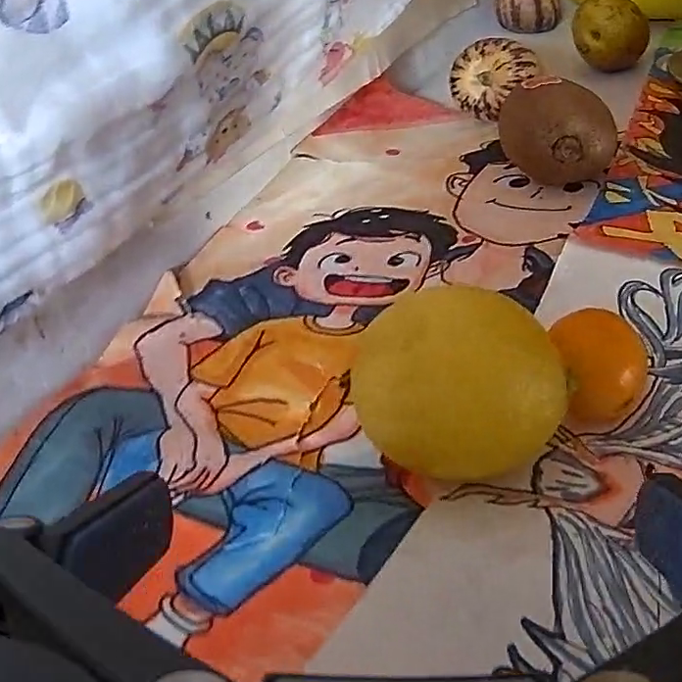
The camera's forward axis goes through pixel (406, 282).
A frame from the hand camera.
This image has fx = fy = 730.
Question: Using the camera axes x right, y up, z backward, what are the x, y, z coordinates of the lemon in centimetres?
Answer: 1.4, -2.0, -18.8

